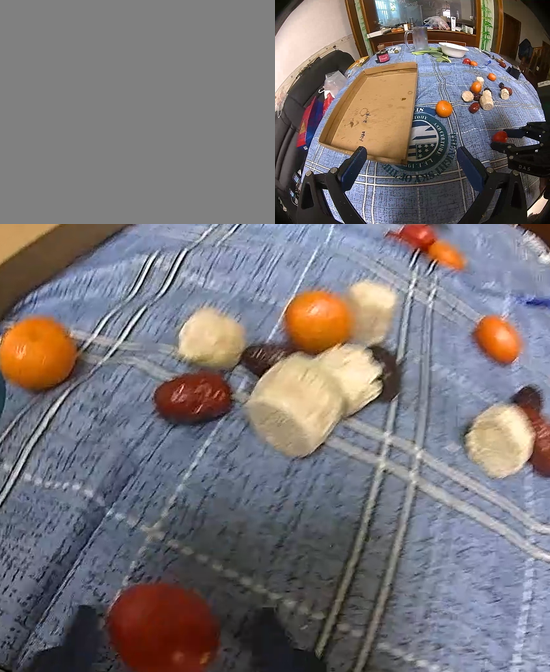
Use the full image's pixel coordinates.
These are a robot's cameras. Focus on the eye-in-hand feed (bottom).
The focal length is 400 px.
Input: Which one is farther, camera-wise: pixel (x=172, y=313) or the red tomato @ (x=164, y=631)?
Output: pixel (x=172, y=313)
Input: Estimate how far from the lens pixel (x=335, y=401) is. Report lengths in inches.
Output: 6 in
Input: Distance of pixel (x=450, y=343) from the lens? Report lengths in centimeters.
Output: 24 cm
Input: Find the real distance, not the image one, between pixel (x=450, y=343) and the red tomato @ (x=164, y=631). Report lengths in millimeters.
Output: 236 mm
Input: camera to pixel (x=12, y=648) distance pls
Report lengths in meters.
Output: 0.10 m
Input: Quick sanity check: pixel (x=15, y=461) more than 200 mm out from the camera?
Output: nope
